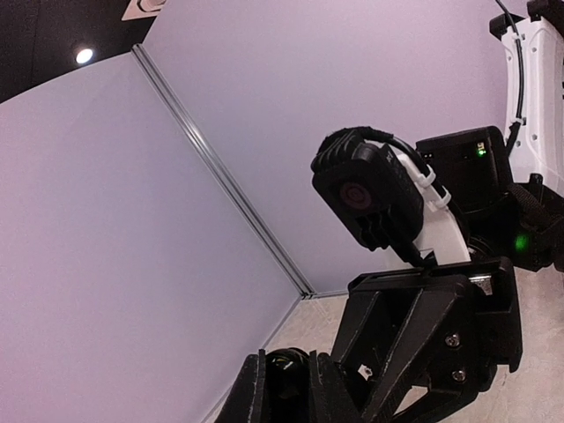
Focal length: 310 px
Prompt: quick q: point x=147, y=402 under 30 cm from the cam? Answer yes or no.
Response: no

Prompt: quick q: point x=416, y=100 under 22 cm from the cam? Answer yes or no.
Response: no

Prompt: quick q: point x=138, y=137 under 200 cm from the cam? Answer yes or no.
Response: yes

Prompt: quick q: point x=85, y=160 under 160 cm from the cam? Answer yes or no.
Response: yes

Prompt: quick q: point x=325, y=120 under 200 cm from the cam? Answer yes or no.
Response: yes

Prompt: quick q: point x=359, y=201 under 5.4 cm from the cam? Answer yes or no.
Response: no

